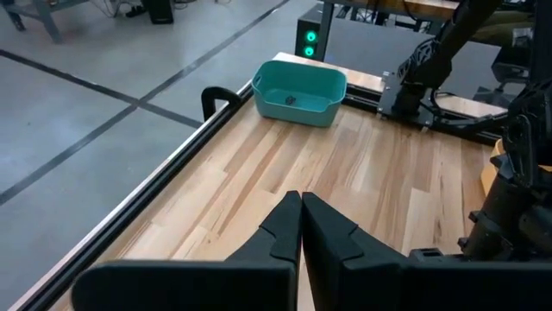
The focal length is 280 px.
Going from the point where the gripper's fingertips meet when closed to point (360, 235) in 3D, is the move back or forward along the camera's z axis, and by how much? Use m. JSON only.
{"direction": "back", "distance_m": 0.041}

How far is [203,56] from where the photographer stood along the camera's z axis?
108.04 inches

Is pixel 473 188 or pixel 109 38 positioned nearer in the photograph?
pixel 473 188

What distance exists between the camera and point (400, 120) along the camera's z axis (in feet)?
2.15

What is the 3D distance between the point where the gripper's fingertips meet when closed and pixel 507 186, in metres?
0.29

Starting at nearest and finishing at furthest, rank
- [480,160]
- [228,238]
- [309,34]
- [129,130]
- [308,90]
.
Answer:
1. [228,238]
2. [480,160]
3. [308,90]
4. [129,130]
5. [309,34]

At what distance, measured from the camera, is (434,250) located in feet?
1.14

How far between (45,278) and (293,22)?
3.55 m

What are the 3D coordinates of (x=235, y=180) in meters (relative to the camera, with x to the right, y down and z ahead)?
(-0.078, 0.041, 0.520)

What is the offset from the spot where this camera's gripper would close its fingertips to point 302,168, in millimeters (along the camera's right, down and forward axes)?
(38, 3, 438)

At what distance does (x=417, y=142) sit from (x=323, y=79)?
0.853 ft

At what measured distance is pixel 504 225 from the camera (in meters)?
0.30

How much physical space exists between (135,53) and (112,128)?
1.21 meters

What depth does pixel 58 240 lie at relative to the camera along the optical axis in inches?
51.72

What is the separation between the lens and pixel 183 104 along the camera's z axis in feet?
7.06

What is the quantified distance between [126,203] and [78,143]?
1.70 metres

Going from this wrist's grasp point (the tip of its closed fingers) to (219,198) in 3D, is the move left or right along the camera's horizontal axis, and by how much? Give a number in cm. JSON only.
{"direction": "left", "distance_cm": 11.2}

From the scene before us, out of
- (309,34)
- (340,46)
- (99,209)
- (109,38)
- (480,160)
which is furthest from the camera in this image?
(109,38)

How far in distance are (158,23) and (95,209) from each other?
104.02 inches

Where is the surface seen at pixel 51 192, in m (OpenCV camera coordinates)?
(-1.239, 0.188, 1.511)

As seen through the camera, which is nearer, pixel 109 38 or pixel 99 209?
pixel 99 209

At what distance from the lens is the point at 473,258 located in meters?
0.33

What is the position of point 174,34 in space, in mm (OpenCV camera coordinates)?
(-1143, -1360, 3079)

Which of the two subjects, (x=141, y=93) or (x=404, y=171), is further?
(x=141, y=93)

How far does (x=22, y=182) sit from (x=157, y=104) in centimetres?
94.3

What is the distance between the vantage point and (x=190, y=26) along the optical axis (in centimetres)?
324.4

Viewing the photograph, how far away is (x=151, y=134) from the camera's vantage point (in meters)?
1.88
